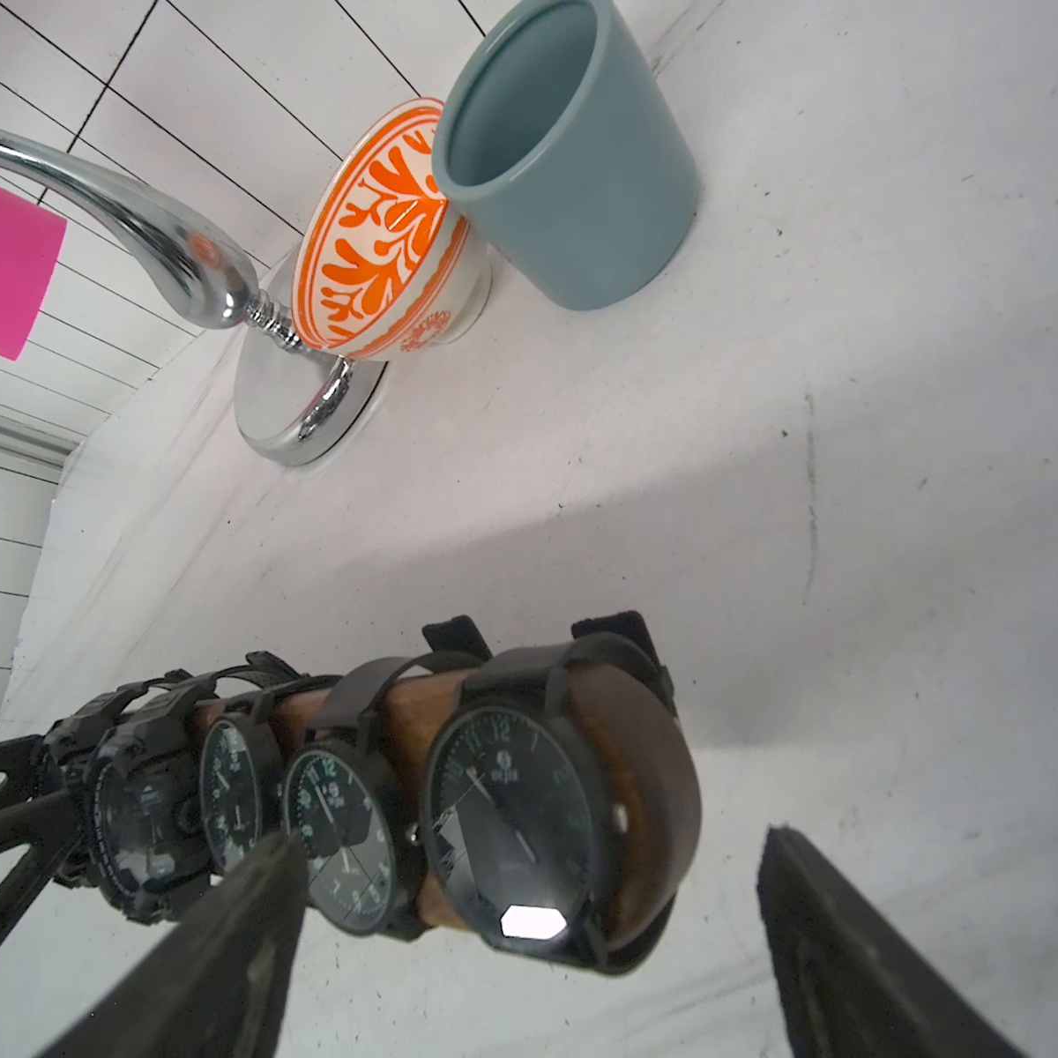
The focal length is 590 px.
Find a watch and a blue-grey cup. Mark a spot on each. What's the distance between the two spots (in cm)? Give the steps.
Watch: pixel (349, 813), depth ~ 12.9 cm
Blue-grey cup: pixel (566, 170), depth ~ 18.4 cm
Offset across the image ~ 17.0 cm
Depth offset = 18.4 - 12.9 = 5.5 cm
Total distance = sqrt(offset across the image**2 + depth offset**2) = sqrt(17.0**2 + 5.5**2) = 17.9 cm
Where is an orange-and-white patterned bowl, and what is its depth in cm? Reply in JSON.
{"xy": [396, 240], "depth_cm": 31.5}
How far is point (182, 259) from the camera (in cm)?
29.8
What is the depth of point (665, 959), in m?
0.17
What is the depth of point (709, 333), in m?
0.21
